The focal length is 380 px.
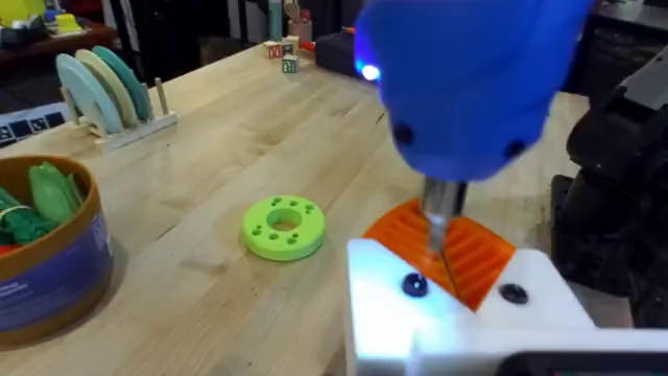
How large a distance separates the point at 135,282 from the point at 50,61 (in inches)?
50.68

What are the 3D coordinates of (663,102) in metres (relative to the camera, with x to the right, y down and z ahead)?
(0.278, -0.074, 0.318)

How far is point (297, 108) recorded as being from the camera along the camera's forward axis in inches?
26.88

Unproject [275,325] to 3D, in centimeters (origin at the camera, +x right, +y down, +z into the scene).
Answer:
(-4.8, 11.4, 32.5)

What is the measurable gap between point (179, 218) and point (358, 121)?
350mm

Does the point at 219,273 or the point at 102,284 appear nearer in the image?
the point at 102,284

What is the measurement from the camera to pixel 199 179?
49.0cm

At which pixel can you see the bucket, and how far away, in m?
(52, 251), 0.263 m

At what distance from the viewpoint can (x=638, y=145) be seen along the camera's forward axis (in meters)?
0.326

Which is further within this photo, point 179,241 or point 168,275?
point 179,241

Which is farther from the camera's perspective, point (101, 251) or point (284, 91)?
point (284, 91)

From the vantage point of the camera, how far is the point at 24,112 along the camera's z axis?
1260mm

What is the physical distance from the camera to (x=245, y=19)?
1721mm

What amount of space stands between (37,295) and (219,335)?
0.133 m

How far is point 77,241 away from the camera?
281mm

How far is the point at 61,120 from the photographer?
1347 millimetres

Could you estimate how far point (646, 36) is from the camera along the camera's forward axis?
54.48 inches

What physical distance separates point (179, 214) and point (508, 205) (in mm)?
403
